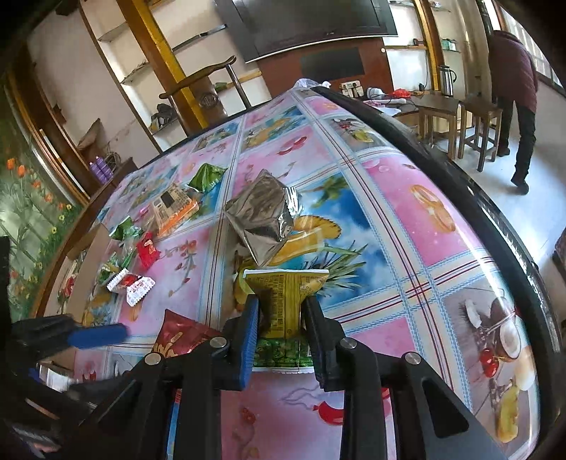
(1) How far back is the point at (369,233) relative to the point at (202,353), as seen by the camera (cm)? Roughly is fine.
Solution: About 8cm
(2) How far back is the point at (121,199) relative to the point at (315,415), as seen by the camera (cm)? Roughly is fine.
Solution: About 43cm
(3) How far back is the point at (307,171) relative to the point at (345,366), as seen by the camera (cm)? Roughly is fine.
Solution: About 16cm
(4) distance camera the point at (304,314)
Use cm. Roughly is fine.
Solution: About 11cm
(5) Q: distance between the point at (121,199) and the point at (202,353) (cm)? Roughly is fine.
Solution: About 66cm
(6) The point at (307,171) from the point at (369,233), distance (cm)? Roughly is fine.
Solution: About 11cm
